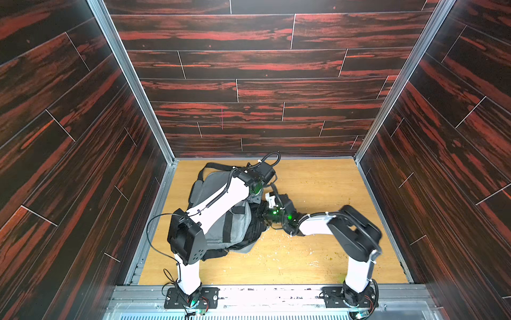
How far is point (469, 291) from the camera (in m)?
0.618
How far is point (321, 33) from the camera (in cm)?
73.4
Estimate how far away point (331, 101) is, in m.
0.946
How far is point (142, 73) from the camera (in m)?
0.853
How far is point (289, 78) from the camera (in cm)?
85.9
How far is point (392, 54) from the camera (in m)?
0.800
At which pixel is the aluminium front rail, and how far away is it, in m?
(272, 302), 0.739 m
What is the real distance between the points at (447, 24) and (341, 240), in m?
0.864
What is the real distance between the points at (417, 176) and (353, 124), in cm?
41.3
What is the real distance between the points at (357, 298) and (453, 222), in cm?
41.5
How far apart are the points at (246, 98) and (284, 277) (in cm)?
81.6
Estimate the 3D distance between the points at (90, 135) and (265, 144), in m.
0.799
